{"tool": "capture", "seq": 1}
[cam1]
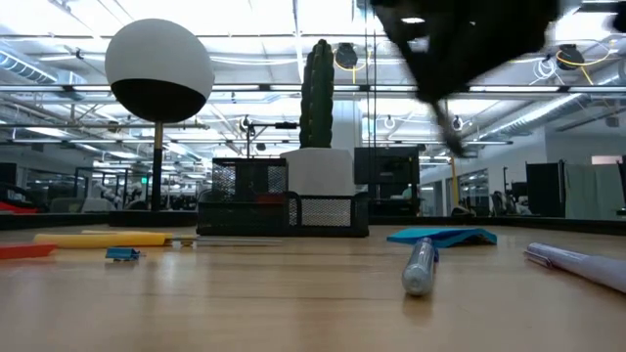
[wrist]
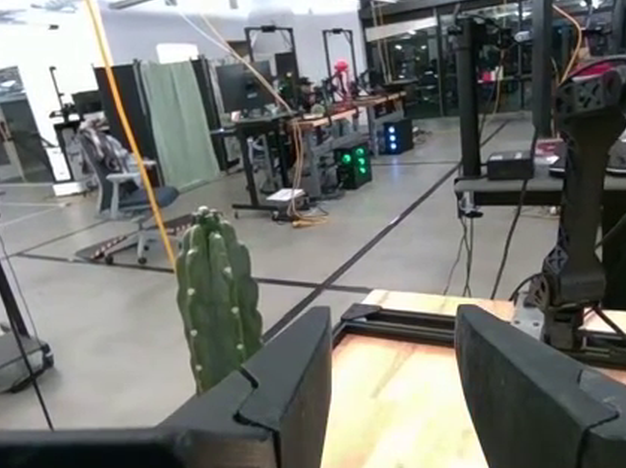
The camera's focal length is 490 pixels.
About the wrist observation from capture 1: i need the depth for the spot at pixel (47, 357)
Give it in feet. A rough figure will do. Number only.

9

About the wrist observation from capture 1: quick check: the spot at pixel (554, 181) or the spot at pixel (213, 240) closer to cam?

spot at pixel (213, 240)

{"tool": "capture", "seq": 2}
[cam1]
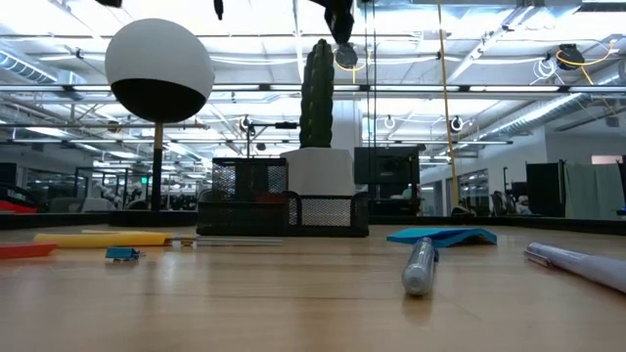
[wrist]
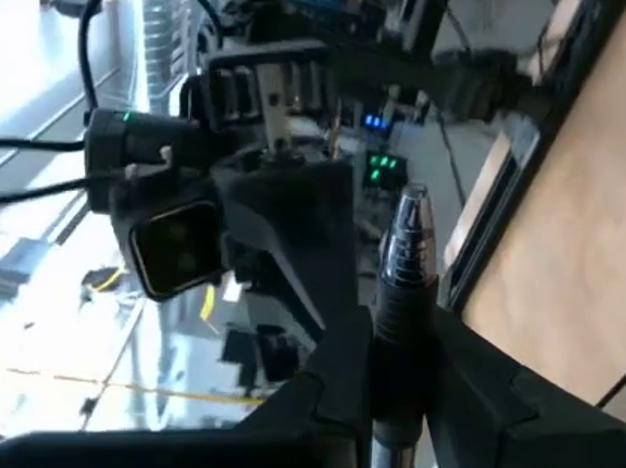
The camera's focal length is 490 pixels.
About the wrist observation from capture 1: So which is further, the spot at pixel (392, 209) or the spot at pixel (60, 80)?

spot at pixel (60, 80)

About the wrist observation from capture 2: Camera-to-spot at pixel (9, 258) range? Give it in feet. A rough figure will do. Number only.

12

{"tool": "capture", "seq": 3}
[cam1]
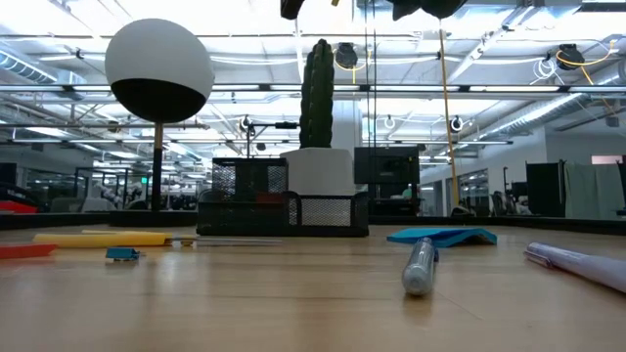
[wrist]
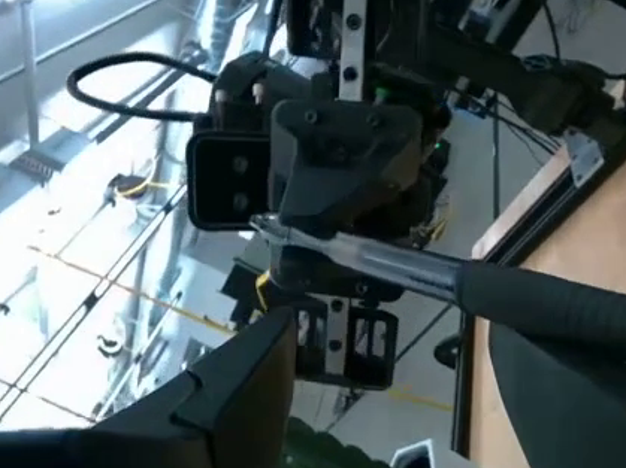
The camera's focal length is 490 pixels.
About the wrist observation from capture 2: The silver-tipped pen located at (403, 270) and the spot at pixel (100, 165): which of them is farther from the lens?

spot at pixel (100, 165)

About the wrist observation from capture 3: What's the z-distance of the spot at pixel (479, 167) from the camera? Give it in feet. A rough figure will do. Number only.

13

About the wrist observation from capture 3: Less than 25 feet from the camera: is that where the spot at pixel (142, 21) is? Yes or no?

yes

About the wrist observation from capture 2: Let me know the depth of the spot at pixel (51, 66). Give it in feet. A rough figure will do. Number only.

13

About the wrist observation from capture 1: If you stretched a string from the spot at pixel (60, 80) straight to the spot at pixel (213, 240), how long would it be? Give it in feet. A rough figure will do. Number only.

20

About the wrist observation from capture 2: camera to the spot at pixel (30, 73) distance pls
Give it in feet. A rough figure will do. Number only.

12

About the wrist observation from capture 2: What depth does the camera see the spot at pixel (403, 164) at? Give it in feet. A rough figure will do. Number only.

18

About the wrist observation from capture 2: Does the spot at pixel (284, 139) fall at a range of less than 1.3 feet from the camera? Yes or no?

yes

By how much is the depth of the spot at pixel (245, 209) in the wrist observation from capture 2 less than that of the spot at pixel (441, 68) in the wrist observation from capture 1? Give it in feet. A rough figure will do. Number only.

18

